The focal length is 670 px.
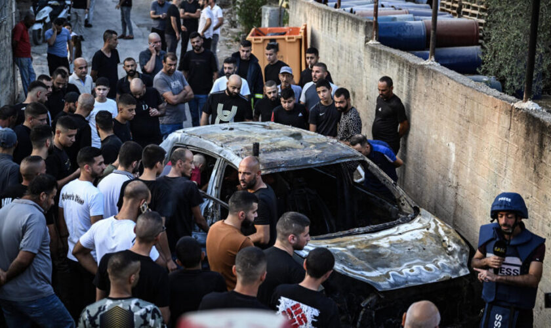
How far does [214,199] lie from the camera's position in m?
6.38

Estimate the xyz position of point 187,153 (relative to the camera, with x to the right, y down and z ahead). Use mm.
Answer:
(-792, -91, 6043)

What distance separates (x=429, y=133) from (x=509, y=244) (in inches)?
147

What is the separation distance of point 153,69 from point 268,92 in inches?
112

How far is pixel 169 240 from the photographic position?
5.94 metres

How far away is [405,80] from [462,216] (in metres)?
2.48

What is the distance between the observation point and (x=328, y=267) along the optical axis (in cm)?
425

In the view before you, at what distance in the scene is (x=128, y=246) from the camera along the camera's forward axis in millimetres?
4980

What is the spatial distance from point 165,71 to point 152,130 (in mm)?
1414

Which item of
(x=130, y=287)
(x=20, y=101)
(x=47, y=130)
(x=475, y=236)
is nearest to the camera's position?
(x=130, y=287)

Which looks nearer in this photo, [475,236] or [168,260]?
[168,260]

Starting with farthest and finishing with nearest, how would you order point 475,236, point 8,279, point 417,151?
point 417,151
point 475,236
point 8,279

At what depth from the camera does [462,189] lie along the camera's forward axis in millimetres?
7809

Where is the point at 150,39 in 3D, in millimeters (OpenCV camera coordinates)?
(-2105, -2093, 11344)

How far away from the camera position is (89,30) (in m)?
19.2

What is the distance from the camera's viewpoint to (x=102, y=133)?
23.7ft

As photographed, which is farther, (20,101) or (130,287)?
(20,101)

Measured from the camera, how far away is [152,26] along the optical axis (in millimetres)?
19969

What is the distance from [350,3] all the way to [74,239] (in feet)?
39.9

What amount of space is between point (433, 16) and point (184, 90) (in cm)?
374

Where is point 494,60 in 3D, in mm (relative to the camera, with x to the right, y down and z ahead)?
(3362, -1593, 10320)

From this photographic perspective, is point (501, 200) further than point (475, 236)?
No

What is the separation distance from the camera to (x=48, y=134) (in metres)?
6.41
